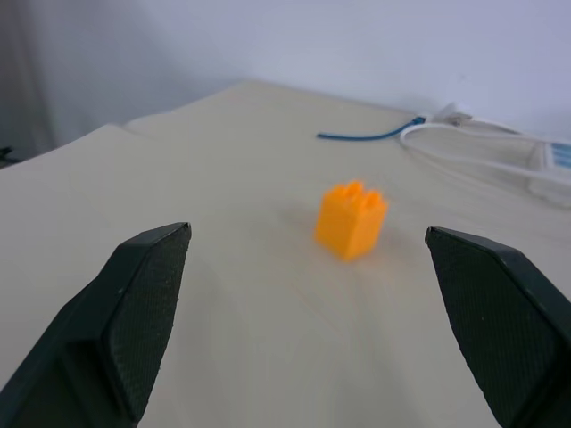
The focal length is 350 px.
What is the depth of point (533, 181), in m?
0.40
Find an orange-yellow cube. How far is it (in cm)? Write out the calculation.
Position in the image: (351, 219)
Edges: (337, 257), (361, 183)
Apparent size = sqrt((361 - 337)^2 + (257 - 183)^2) = 78 px
Actual size ≈ 5.4 cm
Distance from the camera = focal length * actual size / apparent size = 350 * 5.4 / 78 = 24.2 cm
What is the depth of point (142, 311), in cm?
6.8
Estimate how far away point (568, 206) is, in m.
0.36
